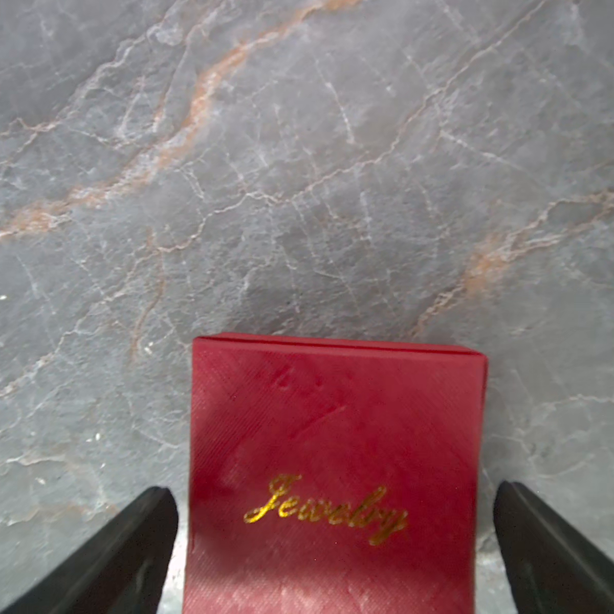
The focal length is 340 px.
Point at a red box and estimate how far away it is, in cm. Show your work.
Pixel: (336, 431)
Edge pixels: (191, 473), (476, 483)
Size in the image = √((476 − 191)² + (483 − 473)²) = 285 px
Physical size ≈ 8.0 cm
Distance from the camera = focal length × physical size / size in the image = 340 × 8.0 / 285 = 9.5 cm
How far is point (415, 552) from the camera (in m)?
0.093
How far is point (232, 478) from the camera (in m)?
0.098
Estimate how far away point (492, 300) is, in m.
0.112
